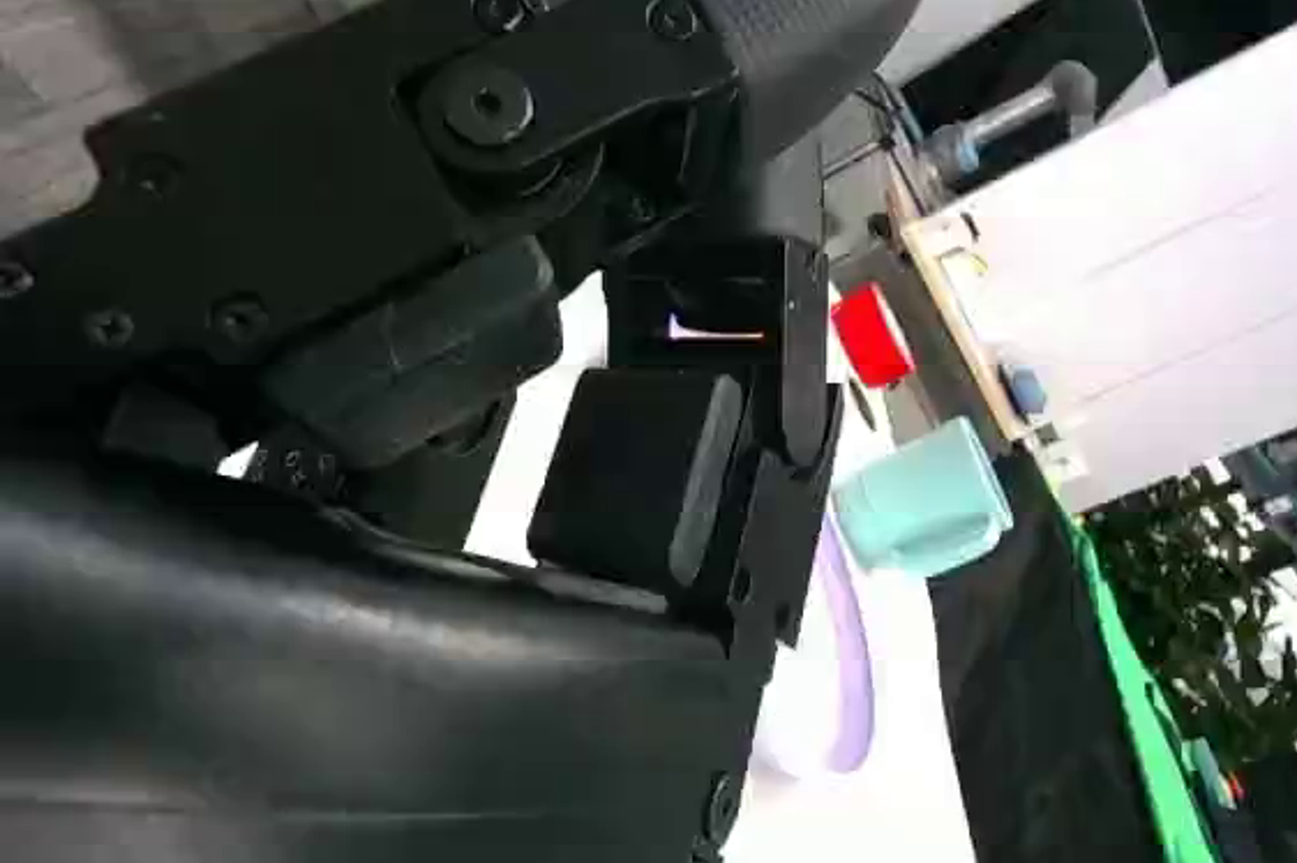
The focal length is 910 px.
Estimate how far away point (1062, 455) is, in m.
2.458
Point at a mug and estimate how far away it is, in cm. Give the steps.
Pixel: (926, 508)
Opposite edges: (893, 452), (951, 568)
Size in pixels = √((951 − 893)² + (568 − 452)²) = 130 px
Physical size ≈ 8.3 cm
Depth = focal length × physical size ÷ size in pixels = 910 × 8.3 ÷ 130 = 58.1 cm
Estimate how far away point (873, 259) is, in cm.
210.0
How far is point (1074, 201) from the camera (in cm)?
213.6
